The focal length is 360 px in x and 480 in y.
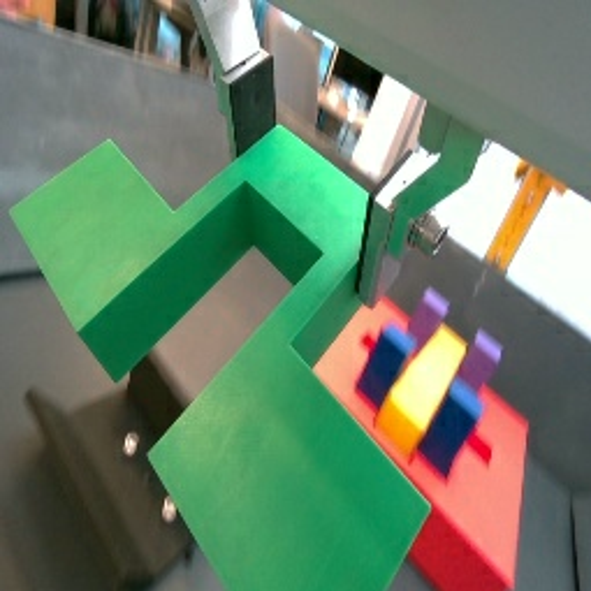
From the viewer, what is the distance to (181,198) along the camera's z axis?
0.515 meters

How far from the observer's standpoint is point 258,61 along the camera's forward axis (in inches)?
5.22

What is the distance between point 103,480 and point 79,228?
0.175m

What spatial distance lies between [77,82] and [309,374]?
460 millimetres

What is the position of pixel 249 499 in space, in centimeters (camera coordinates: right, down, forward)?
(-1.2, 3.8, 9.0)

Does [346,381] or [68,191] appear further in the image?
[346,381]

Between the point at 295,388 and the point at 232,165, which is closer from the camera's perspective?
the point at 295,388

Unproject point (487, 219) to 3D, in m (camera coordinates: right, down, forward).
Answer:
(0.437, -0.131, 0.824)

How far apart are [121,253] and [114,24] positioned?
2.814 m

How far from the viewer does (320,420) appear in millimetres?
97

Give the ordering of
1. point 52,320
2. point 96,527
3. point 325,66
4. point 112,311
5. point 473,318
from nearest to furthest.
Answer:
point 112,311 < point 96,527 < point 52,320 < point 473,318 < point 325,66

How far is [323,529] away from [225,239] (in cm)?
8.9

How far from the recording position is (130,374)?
30.5 centimetres

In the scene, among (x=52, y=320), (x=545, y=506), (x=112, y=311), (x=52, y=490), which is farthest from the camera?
(x=545, y=506)

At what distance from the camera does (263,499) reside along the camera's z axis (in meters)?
0.090

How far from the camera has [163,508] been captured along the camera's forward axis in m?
0.255

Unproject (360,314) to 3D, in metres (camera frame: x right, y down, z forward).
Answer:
(0.085, 0.018, 0.476)

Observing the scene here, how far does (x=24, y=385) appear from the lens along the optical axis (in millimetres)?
281

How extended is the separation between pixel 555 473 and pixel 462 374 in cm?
20.6

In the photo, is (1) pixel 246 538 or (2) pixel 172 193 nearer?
(1) pixel 246 538

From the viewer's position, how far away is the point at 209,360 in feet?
1.270

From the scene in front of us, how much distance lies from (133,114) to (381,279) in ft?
1.523

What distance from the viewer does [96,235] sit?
0.423 feet
